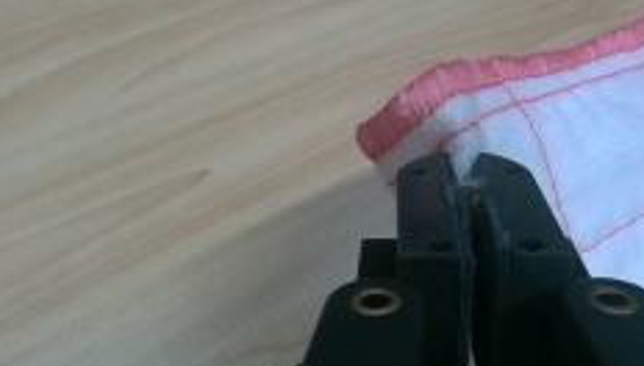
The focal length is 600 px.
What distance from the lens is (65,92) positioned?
0.720 ft

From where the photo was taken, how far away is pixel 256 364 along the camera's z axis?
6.47 inches

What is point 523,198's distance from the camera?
0.09 m

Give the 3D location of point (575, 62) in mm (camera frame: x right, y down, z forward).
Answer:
(56, -27, 127)

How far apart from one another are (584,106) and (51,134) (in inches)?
6.58

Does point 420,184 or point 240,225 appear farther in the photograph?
point 240,225

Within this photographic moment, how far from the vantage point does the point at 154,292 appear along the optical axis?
0.18m

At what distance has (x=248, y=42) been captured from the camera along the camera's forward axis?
236 millimetres

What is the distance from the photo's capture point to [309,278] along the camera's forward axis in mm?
179

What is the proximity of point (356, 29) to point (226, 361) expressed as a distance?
139 millimetres

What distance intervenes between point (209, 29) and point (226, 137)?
0.05 m

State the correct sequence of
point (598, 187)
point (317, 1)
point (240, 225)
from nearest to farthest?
point (598, 187)
point (240, 225)
point (317, 1)

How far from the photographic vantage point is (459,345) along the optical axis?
7.9cm

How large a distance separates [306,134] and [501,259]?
14.0 cm

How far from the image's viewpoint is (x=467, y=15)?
248 mm

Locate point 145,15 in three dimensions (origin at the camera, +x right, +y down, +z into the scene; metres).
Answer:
(-0.067, -0.065, 0.243)

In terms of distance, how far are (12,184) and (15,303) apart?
0.04 m

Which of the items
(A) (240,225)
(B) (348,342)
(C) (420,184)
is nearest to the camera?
(B) (348,342)

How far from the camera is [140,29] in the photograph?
23.8 cm

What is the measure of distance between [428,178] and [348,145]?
0.371ft

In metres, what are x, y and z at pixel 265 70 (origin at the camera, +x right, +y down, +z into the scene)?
(-0.020, -0.041, 0.227)

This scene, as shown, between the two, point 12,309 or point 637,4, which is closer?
point 12,309

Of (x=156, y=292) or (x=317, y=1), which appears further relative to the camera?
(x=317, y=1)
